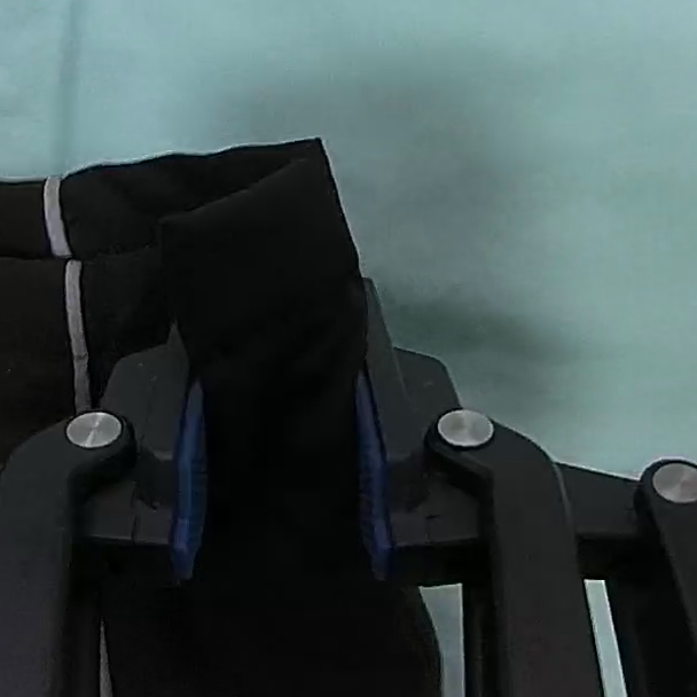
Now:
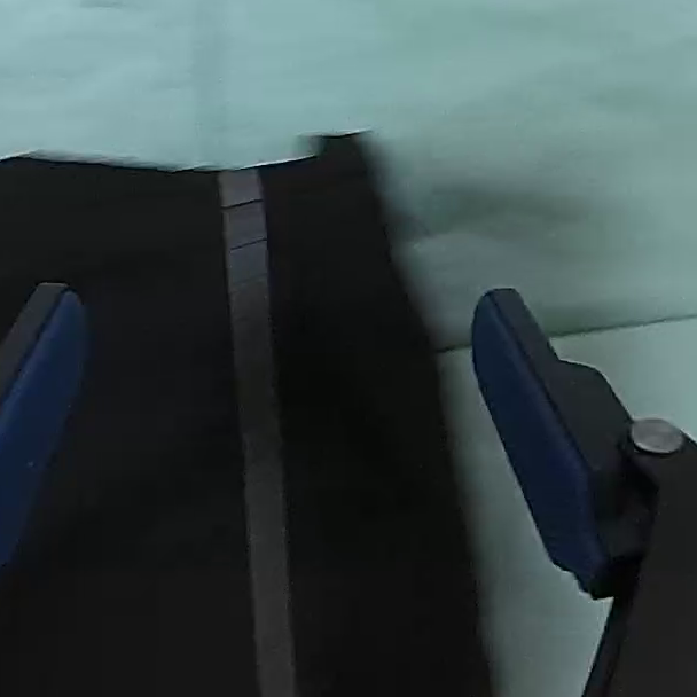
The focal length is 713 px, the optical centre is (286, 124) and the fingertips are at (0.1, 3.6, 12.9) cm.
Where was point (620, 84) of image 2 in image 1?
[637, 167]
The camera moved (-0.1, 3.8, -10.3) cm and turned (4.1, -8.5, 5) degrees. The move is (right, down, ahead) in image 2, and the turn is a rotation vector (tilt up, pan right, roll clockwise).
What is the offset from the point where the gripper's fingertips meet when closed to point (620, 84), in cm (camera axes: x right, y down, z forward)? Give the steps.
In image 1: (637, 167)
Lens distortion: large, but it mostly cancels out here
Without the rotation = (637, 167) rotated by (-4.1, 8.5, -5) degrees = (787, 186)
Disparity in x = 787 − 620 = 167 px
Pixels from centre = 787 − 286 = 501 px
Depth = (focal length × move right − pixels from centre × move ahead) ÷ disparity = (713 × (-0.1) − 501 × (-10.3)) ÷ 167 = (-71.3 − (-5160.3)) ÷ 167 = 5089 ÷ 167 = 30.5 cm
Right of the camera ≈ 15.6 cm
Down from the camera ≈ -1.9 cm
From the fingertips = (right, down, depth) − fingertips = (15.6, -1.9, 30.5) − (0.1, 3.6, 12.9) = (15.5, -5.5, 17.6) cm
Between the fingers? no
